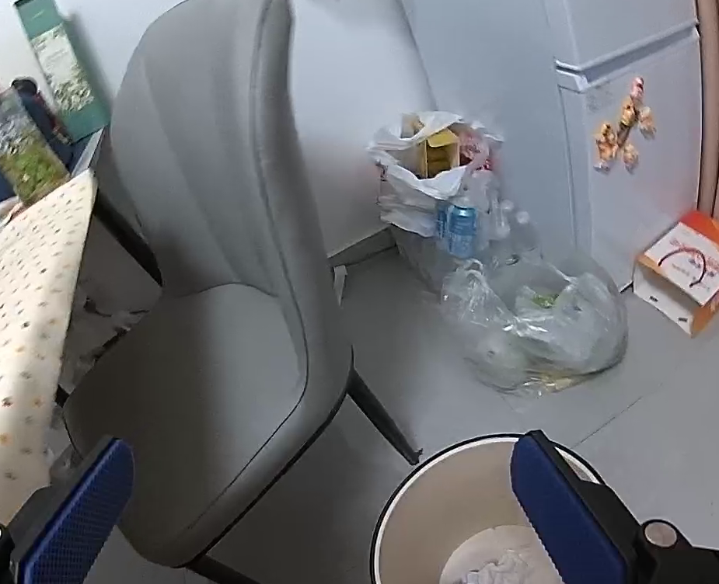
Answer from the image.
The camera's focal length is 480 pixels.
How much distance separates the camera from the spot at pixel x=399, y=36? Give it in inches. From the viewpoint of this photo, the spot at pixel x=399, y=36 is 42.1 inches away.
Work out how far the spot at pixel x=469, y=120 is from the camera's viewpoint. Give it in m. The range from the camera to the spot at pixel x=469, y=120 is 1.068 meters.
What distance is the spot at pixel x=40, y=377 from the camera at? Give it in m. Relative to the camera, the spot at pixel x=40, y=377 sits at a depth of 0.294 meters.
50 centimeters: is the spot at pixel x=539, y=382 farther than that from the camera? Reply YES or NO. YES
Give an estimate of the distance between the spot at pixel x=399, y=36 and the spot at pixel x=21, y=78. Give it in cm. Going straight from the spot at pixel x=399, y=36 to the spot at pixel x=21, y=78 covers 90.4 centimeters.
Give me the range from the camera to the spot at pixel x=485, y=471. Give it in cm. In this image, the depth of the spot at pixel x=485, y=471 is roughly 49.9 centimeters.
